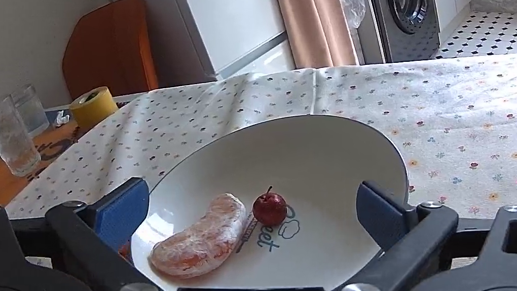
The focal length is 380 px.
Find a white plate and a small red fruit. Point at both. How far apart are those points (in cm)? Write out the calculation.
White plate: at (314, 159), depth ≈ 31.3 cm
Small red fruit: at (269, 210), depth ≈ 26.9 cm
Gap across the image ≈ 5.0 cm
Depth gap = 31.3 − 26.9 = 4.4 cm
Total distance = √(gap across the image² + depth gap²) = √(5.0² + 4.4²) = 6.7 cm
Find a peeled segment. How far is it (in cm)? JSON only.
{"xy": [198, 249], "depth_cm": 23.9}
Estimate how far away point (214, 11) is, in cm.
109.8
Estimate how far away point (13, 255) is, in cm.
6.0
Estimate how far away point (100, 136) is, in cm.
54.2
